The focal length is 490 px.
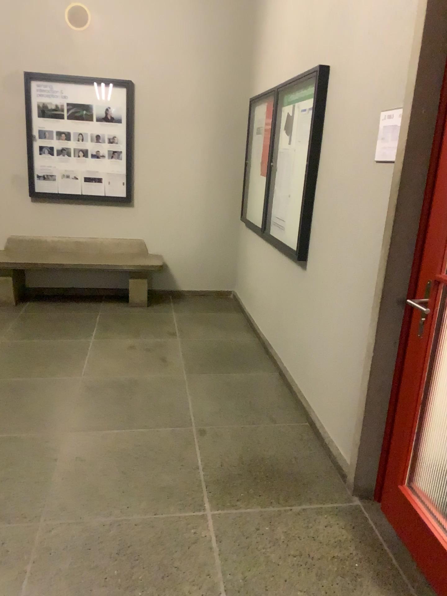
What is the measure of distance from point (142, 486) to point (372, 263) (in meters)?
1.45

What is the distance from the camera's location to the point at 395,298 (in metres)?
2.02

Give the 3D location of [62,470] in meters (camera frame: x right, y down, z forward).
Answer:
(-0.76, 0.85, 2.33)

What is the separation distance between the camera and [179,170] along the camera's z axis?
495 cm

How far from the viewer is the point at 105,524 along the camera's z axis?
2.02m

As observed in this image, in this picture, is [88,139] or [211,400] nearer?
[211,400]

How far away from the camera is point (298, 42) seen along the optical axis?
3.33 meters

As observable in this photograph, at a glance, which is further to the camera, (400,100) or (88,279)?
(88,279)

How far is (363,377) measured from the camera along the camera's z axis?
2.18m

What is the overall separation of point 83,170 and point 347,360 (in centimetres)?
343

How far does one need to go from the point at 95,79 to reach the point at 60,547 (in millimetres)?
4111

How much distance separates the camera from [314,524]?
2.08m

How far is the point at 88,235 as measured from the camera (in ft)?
16.3

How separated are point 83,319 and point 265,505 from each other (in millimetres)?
2687

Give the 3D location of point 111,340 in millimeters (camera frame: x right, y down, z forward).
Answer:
(-883, 386, 3920)

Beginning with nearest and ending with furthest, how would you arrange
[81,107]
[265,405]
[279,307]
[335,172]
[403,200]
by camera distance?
[403,200] → [335,172] → [265,405] → [279,307] → [81,107]

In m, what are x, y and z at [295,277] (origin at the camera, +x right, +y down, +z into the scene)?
(0.49, -0.10, 3.30)

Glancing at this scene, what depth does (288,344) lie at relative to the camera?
11.2 ft

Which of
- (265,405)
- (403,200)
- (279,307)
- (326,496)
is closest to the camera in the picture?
(403,200)

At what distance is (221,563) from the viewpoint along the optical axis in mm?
1866

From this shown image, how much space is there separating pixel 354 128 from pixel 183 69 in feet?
9.40

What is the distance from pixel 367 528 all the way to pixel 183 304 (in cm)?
311

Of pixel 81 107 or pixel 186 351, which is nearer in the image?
pixel 186 351
